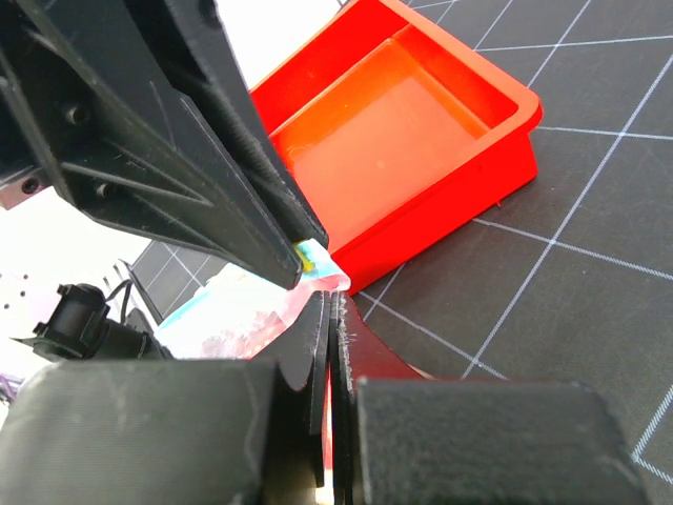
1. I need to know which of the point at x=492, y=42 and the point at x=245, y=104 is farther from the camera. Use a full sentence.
Measured from the camera, the farther of the point at x=492, y=42 and the point at x=245, y=104 is the point at x=492, y=42.
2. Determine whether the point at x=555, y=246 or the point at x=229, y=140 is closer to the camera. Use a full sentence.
From the camera's viewpoint, the closer of the point at x=555, y=246 and the point at x=229, y=140 is the point at x=229, y=140.
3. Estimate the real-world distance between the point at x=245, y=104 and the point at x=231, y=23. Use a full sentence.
As the crow flies, the point at x=245, y=104 to the point at x=231, y=23 is 0.779 m.
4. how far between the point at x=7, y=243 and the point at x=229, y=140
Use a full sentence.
The point at x=7, y=243 and the point at x=229, y=140 sit about 0.777 m from each other.
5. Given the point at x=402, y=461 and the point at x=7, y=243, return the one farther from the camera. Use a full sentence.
Comparing the point at x=7, y=243 and the point at x=402, y=461, the more distant object is the point at x=7, y=243.
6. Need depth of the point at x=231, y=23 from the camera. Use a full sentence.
The z-distance from the camera to the point at x=231, y=23 is 0.772 m.
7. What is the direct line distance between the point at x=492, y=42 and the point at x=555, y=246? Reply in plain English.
Straight-line distance, the point at x=492, y=42 to the point at x=555, y=246: 0.305 m.
